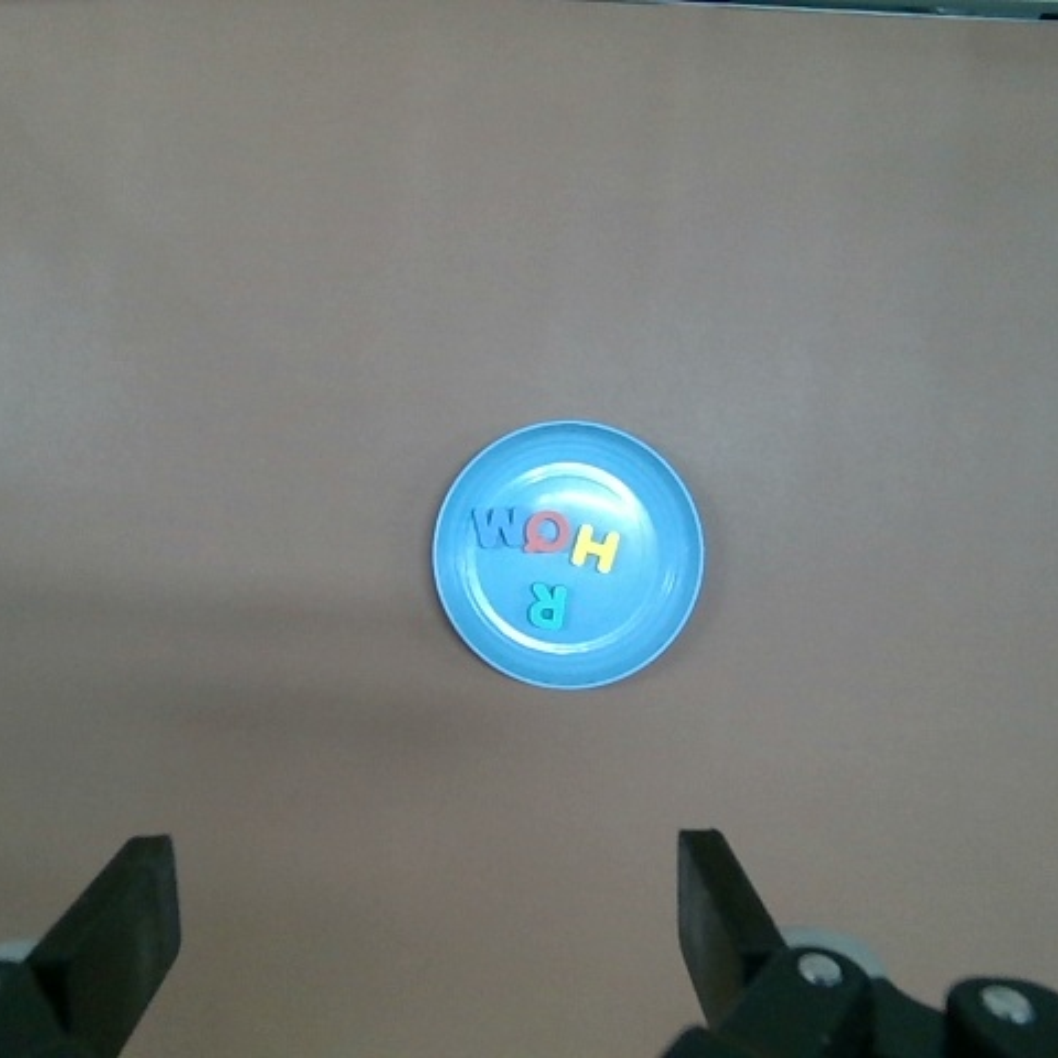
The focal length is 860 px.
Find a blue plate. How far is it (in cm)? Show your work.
Pixel: (565, 545)
Opposite edges: (433, 555), (702, 555)
Apparent size = 702 - 433 = 269 px
Real size ≈ 19.6 cm
Depth = focal length × real size / apparent size = 860 × 19.6 / 269 = 62.7 cm
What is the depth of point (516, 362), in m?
0.64
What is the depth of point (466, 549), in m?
0.64
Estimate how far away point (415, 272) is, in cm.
64.5
